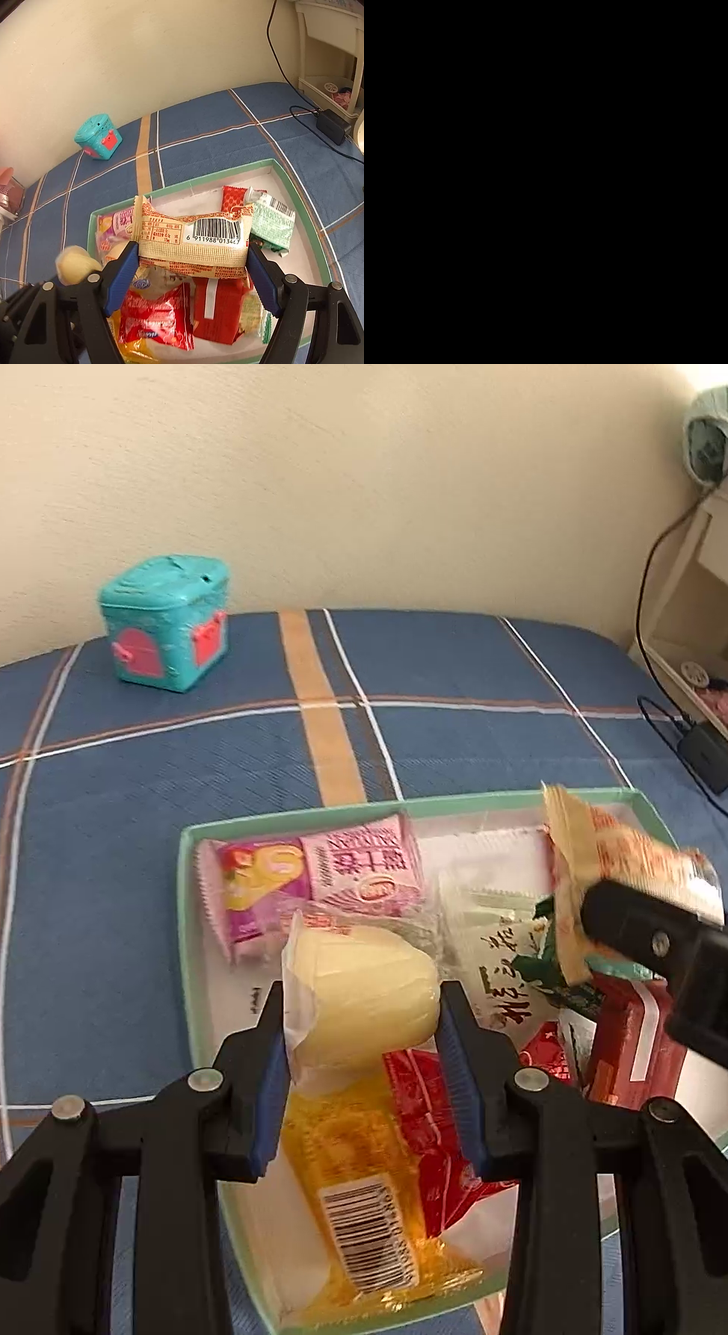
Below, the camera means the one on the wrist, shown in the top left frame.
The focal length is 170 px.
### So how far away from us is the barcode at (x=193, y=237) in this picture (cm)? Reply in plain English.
In camera coordinates, the barcode at (x=193, y=237) has a depth of 10.1 centimeters.

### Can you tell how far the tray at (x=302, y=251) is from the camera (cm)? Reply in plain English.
The distance between the lens and the tray at (x=302, y=251) is 15.6 centimeters.

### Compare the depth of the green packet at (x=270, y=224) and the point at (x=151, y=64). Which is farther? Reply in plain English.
Of the green packet at (x=270, y=224) and the point at (x=151, y=64), the one with the larger depth is the point at (x=151, y=64).

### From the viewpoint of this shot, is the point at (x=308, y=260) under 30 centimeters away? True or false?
True

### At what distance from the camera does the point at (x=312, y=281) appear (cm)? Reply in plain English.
In camera coordinates, the point at (x=312, y=281) has a depth of 13.1 centimeters.

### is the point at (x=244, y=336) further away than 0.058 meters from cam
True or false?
True

